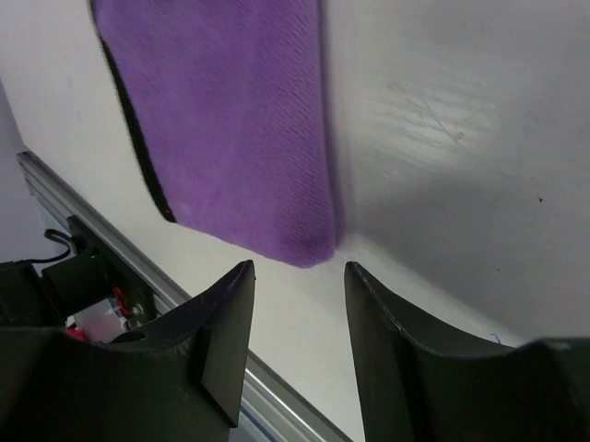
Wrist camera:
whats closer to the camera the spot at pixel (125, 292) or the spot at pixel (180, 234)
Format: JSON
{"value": "spot at pixel (180, 234)"}
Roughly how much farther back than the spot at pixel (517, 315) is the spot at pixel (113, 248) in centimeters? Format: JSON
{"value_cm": 28.4}
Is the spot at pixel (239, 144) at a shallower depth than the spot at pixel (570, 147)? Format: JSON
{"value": false}
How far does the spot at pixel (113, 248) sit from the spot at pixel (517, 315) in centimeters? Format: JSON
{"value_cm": 41.1}
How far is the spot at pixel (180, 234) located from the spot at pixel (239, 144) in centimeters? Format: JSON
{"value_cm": 14.5}
